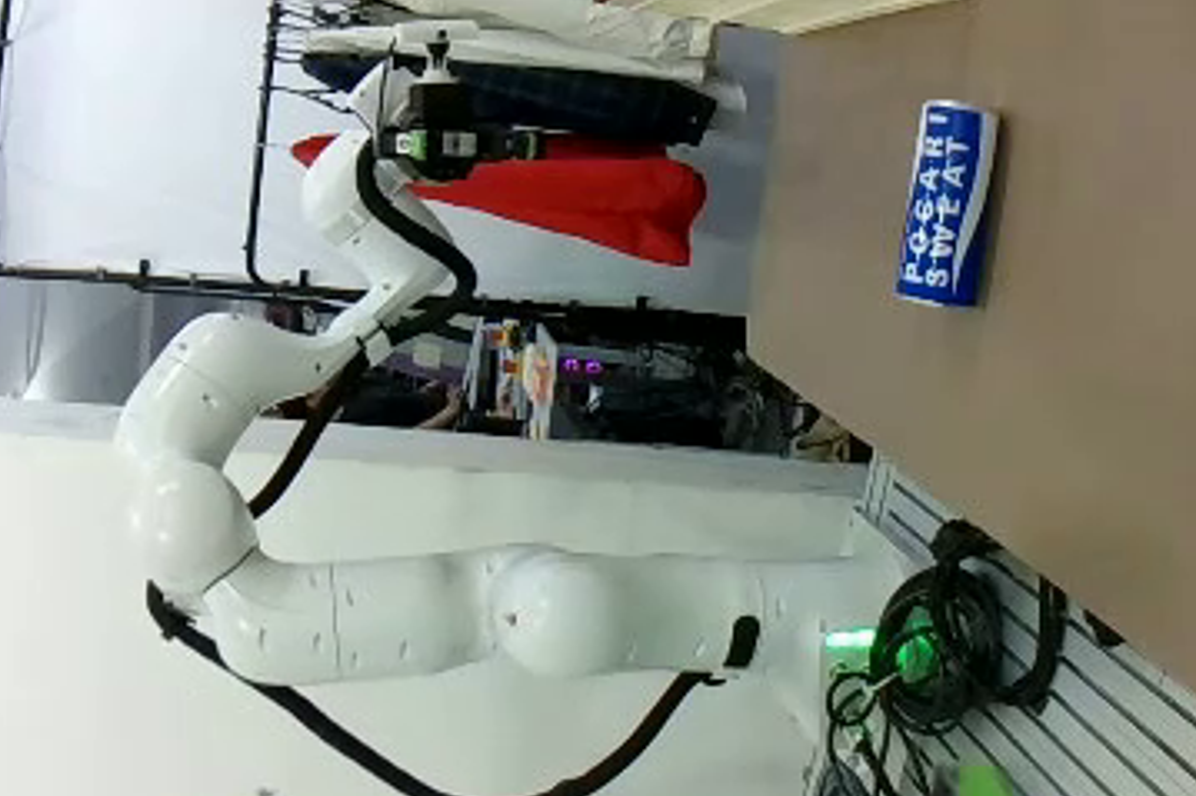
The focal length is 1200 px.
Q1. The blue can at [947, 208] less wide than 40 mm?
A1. no

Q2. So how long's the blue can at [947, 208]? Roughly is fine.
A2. about 132 mm

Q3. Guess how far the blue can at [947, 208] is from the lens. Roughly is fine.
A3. about 747 mm

